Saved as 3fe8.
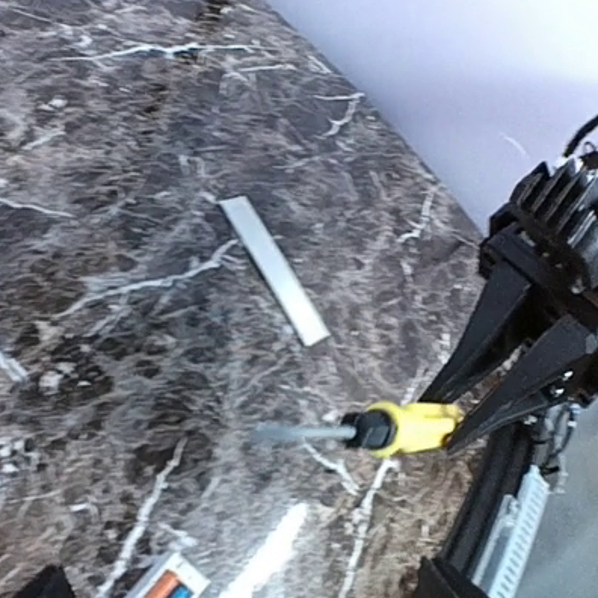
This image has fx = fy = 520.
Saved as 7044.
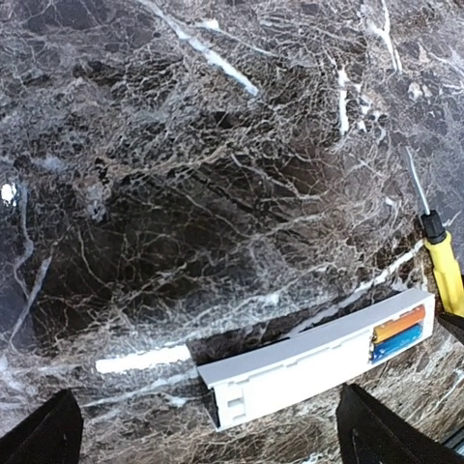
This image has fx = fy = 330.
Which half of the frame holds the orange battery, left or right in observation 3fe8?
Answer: Left
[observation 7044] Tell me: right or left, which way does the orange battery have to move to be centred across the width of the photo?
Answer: Left
